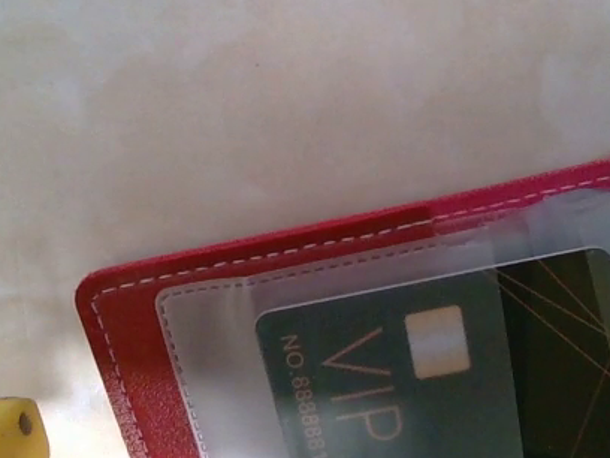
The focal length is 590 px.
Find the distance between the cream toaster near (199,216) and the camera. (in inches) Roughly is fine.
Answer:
I can't find the cream toaster in this picture.
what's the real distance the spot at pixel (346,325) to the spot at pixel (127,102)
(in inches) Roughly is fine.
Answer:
2 in
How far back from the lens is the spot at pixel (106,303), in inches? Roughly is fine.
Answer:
4 in
